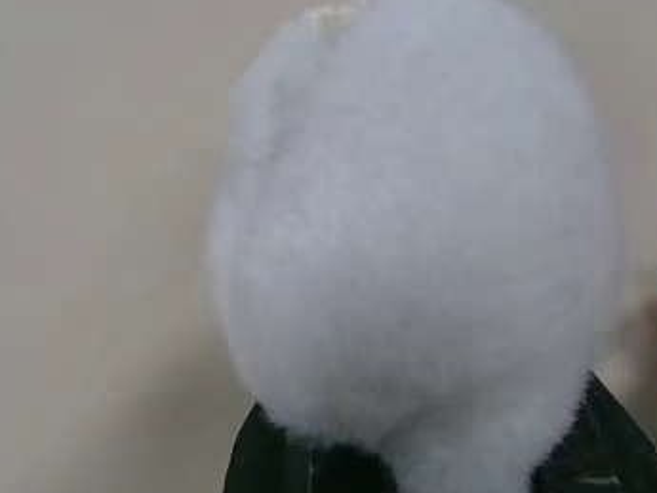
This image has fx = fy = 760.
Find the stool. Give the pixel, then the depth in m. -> Not in frame
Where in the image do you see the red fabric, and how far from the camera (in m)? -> No red fabric in this image
